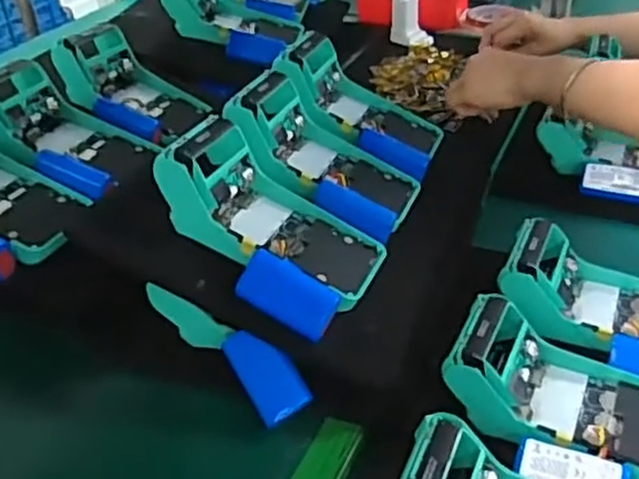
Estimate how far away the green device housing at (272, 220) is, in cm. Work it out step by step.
Opposite edges: (167, 147), (358, 302)
Actual span: about 18.2 cm
Span in the image = sqrt((358 - 167)^2 + (302 - 147)^2) = 246 px
Focal length: about 700 px
Distance from the camera = focal length * actual span / span in the image = 700 * 18.2 / 246 = 51.8 cm
